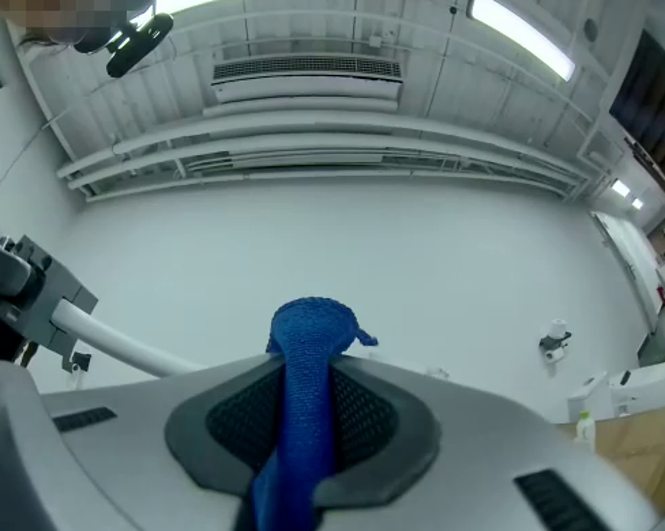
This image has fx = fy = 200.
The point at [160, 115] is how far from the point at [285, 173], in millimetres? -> About 1289 millimetres.
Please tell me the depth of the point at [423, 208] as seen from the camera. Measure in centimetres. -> About 151.2 centimetres.
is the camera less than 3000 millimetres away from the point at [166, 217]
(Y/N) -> Y.
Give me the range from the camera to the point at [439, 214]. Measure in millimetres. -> About 1501 millimetres.
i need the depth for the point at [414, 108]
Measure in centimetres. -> About 144.8 centimetres.
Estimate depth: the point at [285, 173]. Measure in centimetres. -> About 148.2 centimetres.
